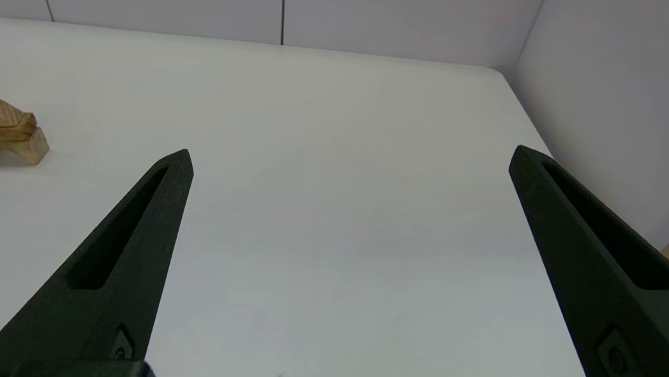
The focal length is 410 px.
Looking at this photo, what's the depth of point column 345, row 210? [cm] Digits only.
38.1
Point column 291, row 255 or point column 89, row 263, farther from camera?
point column 291, row 255
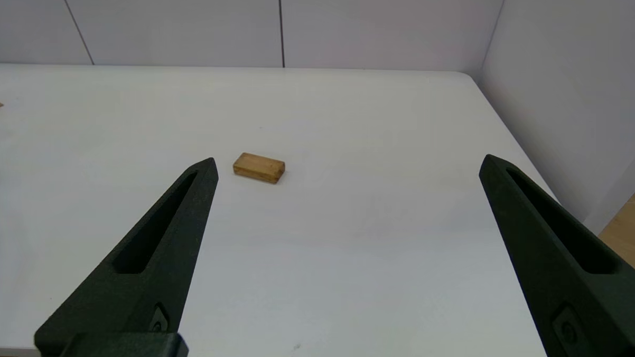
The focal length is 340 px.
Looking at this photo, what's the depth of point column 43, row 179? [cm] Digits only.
41.0
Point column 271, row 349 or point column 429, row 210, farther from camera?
point column 429, row 210
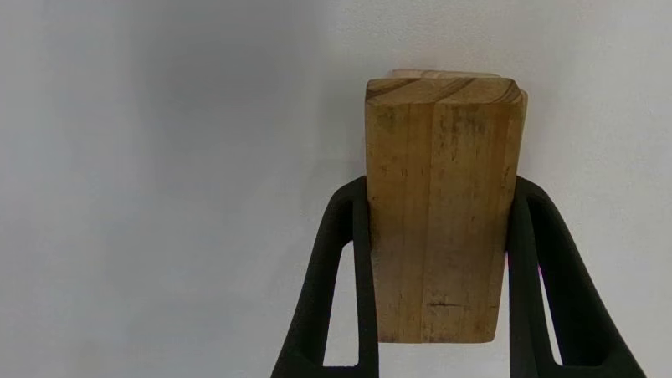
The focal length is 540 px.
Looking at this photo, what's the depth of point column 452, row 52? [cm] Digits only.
17.5
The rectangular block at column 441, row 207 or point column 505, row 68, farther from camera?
point column 505, row 68
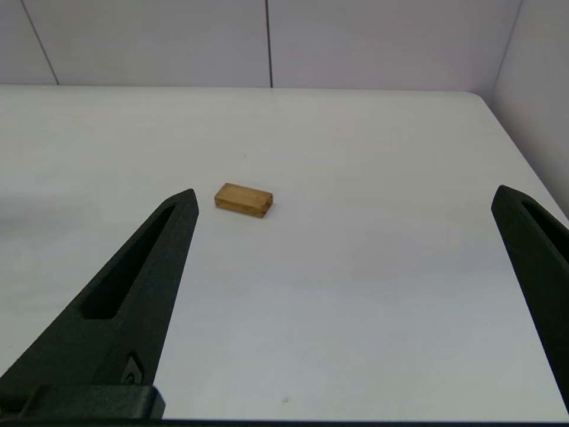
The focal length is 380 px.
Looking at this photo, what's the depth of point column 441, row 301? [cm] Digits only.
31.0
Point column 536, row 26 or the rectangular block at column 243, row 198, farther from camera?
point column 536, row 26
